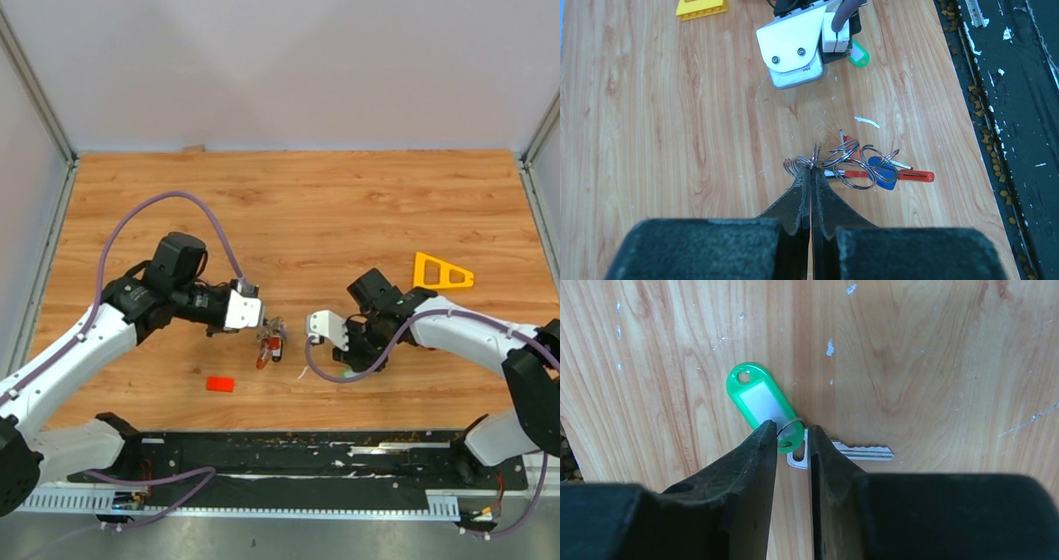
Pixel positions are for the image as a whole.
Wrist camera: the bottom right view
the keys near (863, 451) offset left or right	right by 4 cm
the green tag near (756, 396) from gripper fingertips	2 cm
